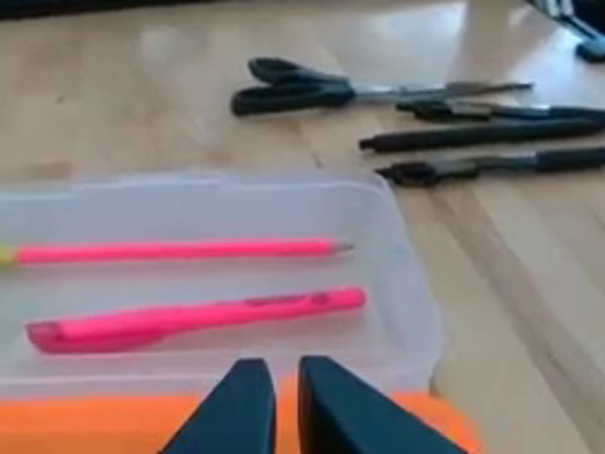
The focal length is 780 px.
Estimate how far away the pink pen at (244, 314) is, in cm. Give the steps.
Actual size ≈ 13.7 cm
Endpoints: (33, 342), (366, 299)
Size in the image = √((366 − 33)² + (342 − 299)²) = 336 px
Distance = focal length × actual size ÷ size in the image = 780 × 13.7 ÷ 336 = 31.8 cm
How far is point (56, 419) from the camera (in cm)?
25.2
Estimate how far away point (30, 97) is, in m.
0.541
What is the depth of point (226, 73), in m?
0.553
